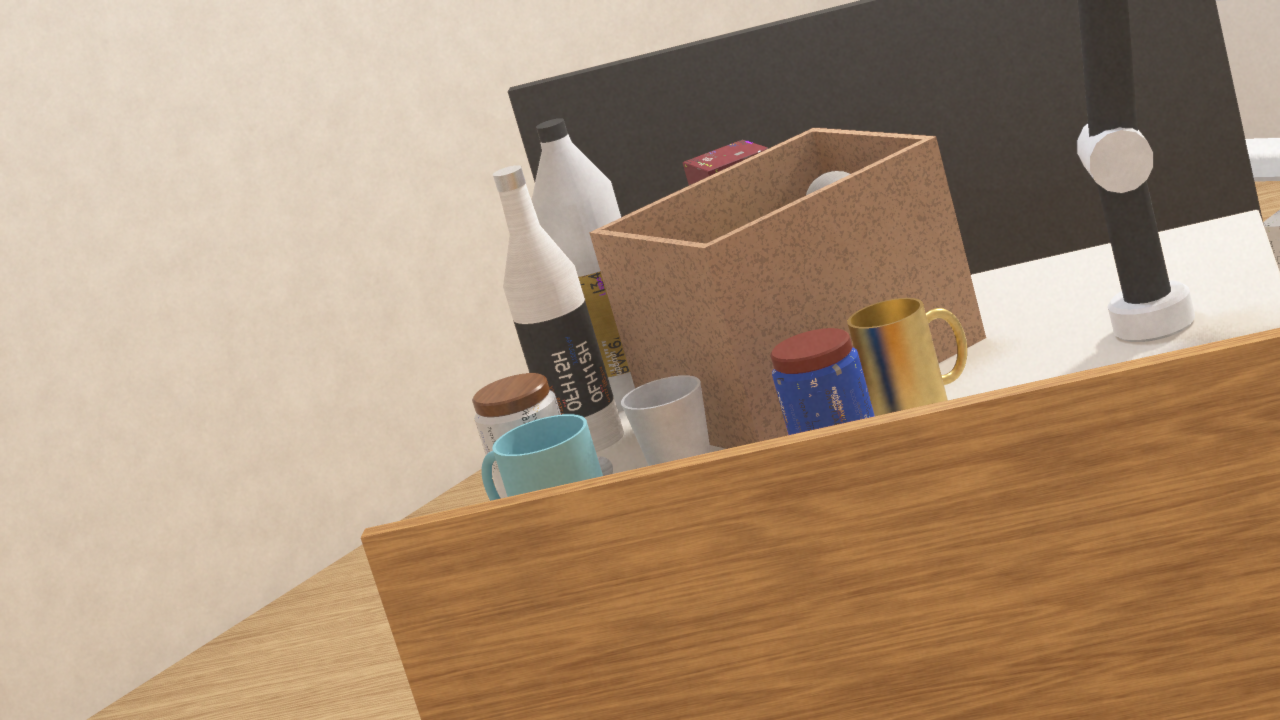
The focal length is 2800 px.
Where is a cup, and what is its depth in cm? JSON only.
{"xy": [668, 418], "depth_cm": 266.6}
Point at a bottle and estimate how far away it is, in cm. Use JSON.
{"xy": [554, 315], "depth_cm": 282.4}
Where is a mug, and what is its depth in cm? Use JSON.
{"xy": [903, 354], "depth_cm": 265.0}
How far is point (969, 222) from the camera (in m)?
3.266
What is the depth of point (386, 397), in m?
5.584
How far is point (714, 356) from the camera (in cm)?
272.4
